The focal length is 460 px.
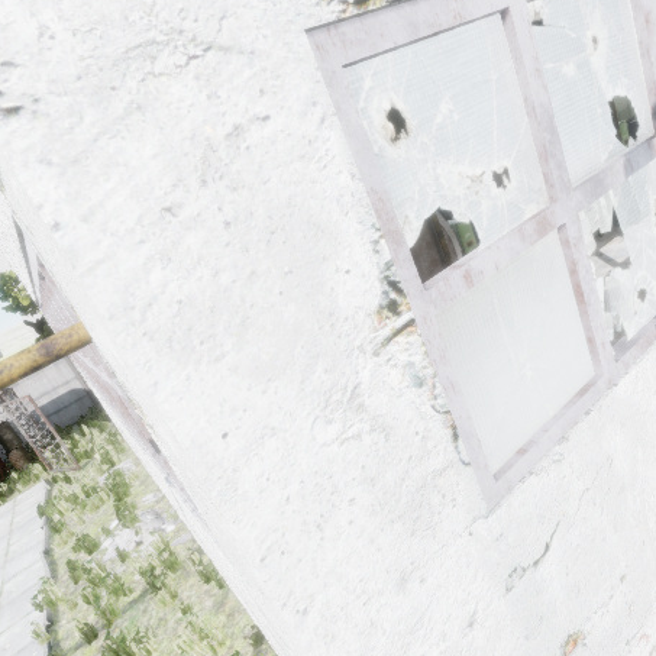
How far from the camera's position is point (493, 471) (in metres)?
2.72

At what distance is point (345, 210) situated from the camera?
2.00 meters

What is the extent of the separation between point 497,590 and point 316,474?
4.83 feet

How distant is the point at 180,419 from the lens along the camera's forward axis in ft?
5.33

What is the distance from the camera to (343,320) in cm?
201

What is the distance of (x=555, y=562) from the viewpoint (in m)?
2.87

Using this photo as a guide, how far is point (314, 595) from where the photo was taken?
1937 millimetres

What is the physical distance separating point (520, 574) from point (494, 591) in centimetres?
23

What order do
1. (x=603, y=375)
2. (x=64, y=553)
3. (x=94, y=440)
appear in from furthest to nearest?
1. (x=94, y=440)
2. (x=64, y=553)
3. (x=603, y=375)

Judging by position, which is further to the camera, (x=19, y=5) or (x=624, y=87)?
(x=624, y=87)

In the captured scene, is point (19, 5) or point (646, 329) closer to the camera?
point (19, 5)

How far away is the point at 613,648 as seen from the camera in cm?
327

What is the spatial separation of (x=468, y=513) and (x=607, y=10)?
27.6 meters

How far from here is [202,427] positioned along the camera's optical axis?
1669 mm

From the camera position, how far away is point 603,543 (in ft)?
10.4

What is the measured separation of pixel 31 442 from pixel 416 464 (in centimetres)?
1668

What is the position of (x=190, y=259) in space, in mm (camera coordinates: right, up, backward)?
(-497, 238, -1648)

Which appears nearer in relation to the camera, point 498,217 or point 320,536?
point 320,536

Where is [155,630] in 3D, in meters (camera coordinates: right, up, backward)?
(-2.58, -4.53, -6.45)

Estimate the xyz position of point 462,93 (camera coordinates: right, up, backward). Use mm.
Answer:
(7622, 13381, -28325)

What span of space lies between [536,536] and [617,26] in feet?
88.8

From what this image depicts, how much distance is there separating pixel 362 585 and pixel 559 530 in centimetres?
151

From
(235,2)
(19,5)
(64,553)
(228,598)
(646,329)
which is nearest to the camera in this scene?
(19,5)
